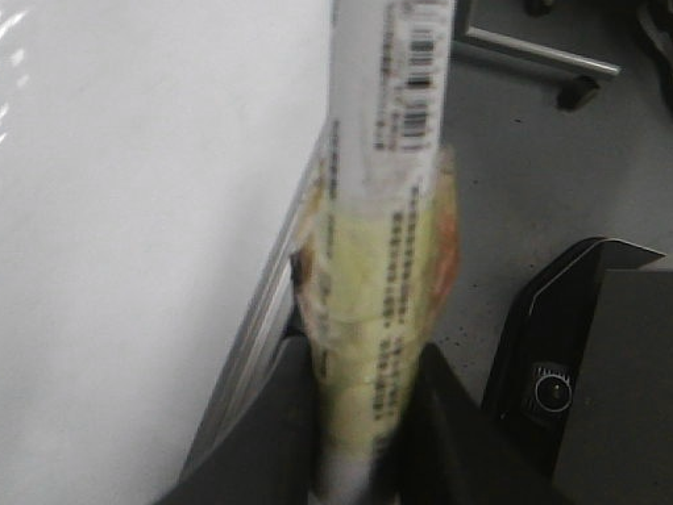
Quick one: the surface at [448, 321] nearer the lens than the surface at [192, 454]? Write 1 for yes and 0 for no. 0
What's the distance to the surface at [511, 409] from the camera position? about 933 mm
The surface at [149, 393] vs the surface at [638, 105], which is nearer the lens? the surface at [149, 393]
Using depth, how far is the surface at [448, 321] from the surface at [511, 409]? about 205 mm
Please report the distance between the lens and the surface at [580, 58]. about 1078 mm
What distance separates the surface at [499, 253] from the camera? about 1118 mm
